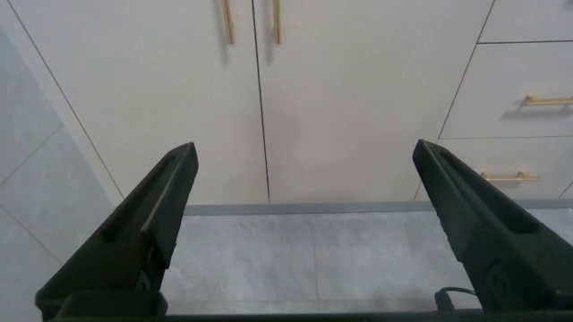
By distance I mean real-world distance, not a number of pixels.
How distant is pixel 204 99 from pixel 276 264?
50.5 cm

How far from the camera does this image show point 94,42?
1.739ft

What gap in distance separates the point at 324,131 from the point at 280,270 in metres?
0.42

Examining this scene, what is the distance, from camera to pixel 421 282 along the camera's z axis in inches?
31.25

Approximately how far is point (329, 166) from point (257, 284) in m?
0.38

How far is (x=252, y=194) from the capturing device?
2.729 ft

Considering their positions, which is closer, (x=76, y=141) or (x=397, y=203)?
(x=76, y=141)

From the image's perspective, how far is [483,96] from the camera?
2.073 feet

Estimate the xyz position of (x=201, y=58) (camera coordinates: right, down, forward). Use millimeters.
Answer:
(-163, -203, 559)

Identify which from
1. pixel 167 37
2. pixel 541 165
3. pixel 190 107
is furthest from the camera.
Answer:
pixel 541 165

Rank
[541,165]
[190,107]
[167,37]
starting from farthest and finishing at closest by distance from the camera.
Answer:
1. [541,165]
2. [190,107]
3. [167,37]

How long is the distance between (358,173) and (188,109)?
0.46 m

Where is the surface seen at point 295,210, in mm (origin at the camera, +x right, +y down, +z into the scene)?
(28, 154, 959)

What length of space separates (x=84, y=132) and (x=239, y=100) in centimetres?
37.2

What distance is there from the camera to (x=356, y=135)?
0.70 metres

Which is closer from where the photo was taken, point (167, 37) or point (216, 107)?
point (167, 37)

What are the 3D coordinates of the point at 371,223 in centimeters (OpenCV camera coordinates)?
(27.1, 19.0, 93.3)

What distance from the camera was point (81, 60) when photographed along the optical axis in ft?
1.81

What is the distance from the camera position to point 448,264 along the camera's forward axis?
827 millimetres

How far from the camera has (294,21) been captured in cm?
51.8

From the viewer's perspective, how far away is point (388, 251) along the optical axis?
2.826 feet

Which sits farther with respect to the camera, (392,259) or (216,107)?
(392,259)

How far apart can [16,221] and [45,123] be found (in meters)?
0.20
